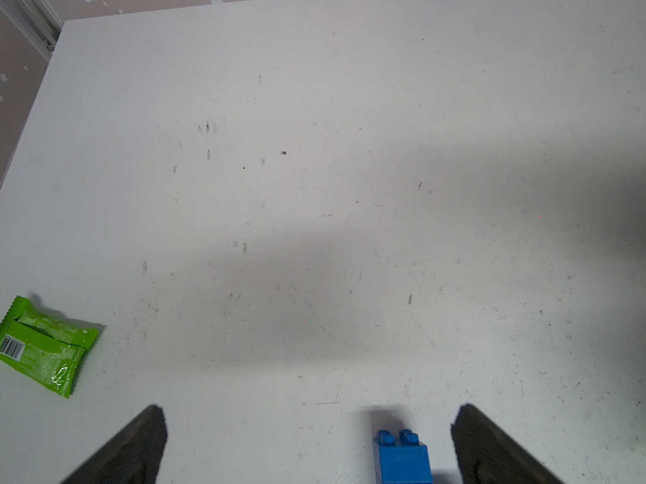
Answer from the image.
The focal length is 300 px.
Aligning the TCP with the white barcode label requires a shift to the left.
The along-axis distance from the fingertips to the white barcode label works out to 127 mm.
